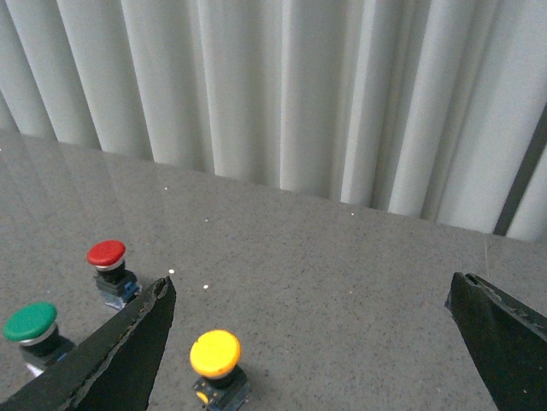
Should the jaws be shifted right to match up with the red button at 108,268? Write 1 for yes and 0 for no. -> 0
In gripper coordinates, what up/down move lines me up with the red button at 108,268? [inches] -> Down by 6in.
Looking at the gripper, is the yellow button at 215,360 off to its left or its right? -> Left.
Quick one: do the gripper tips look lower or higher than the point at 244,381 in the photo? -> Higher.
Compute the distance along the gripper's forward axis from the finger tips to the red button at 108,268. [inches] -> About 8in.
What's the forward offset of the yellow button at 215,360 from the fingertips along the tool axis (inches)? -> About 3in.
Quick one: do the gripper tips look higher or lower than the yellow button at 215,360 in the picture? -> Higher.
